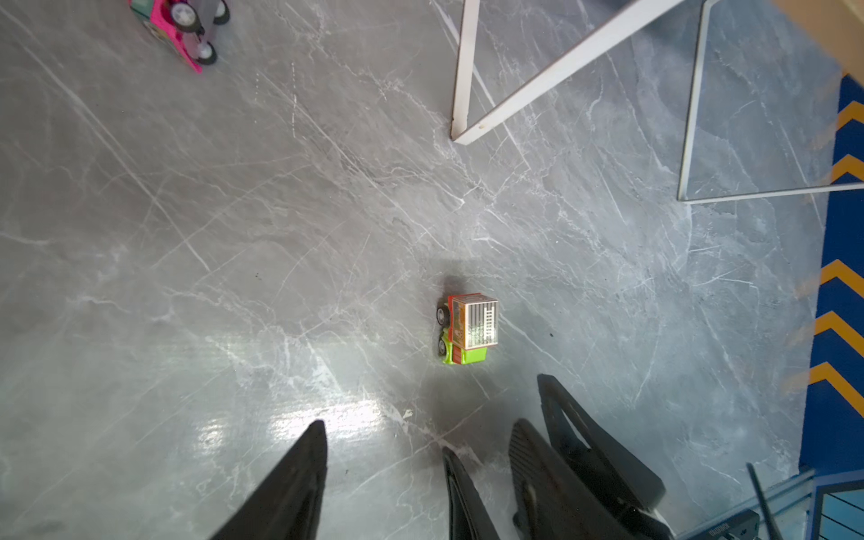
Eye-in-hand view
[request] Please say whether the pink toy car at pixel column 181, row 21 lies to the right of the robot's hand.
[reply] No.
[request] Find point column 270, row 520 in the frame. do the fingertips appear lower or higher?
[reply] Higher.
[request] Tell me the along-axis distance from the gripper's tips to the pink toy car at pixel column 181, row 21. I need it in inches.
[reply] 4.3
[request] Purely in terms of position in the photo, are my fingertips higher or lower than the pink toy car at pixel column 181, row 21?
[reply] Lower.
